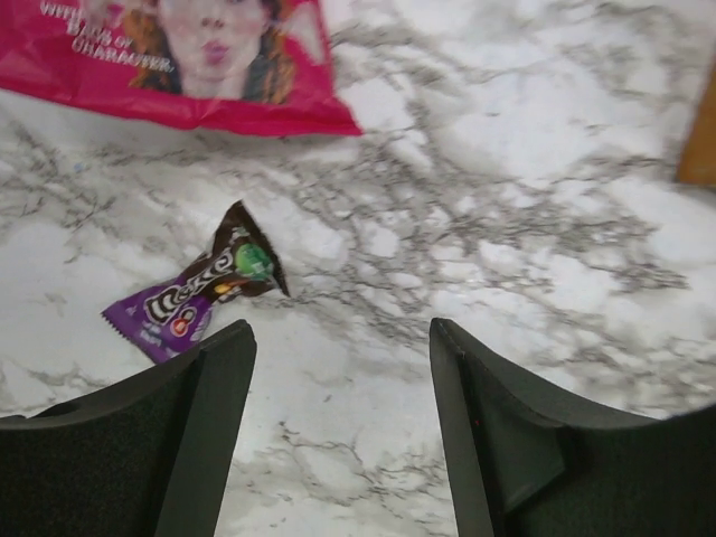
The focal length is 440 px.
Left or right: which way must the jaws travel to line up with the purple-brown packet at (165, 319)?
Left.
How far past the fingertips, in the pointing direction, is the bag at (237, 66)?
17 cm.
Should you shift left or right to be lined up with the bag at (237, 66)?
Left.
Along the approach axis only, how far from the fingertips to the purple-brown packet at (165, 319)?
7 cm.
